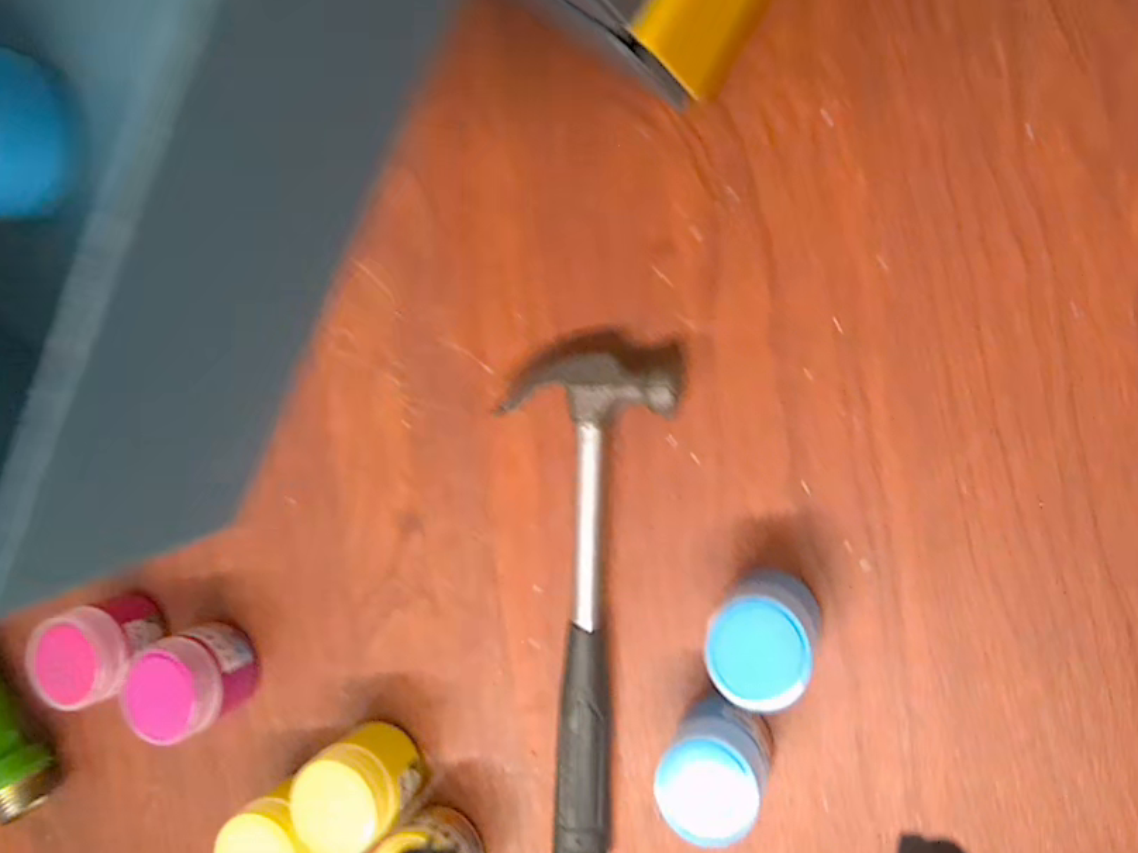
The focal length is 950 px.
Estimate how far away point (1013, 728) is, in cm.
29.9
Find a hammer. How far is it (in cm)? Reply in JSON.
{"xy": [611, 377], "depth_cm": 31.2}
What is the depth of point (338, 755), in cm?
32.7
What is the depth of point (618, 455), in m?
0.33
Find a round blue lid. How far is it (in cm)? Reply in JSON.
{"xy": [706, 783], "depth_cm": 29.1}
